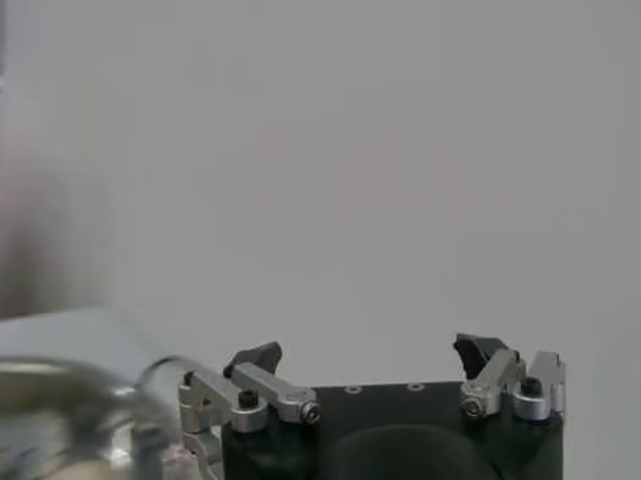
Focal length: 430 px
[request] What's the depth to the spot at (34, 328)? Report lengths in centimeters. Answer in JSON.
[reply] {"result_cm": 76.0}
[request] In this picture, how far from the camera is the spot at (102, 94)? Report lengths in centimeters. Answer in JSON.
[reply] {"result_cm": 84.1}
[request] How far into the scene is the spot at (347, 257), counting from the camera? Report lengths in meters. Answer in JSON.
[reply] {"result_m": 0.507}
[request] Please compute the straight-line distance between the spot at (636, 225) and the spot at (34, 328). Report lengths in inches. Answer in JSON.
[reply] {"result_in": 34.4}
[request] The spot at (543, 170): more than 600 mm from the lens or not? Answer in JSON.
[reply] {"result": false}
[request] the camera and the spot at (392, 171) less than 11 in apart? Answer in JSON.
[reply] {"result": false}
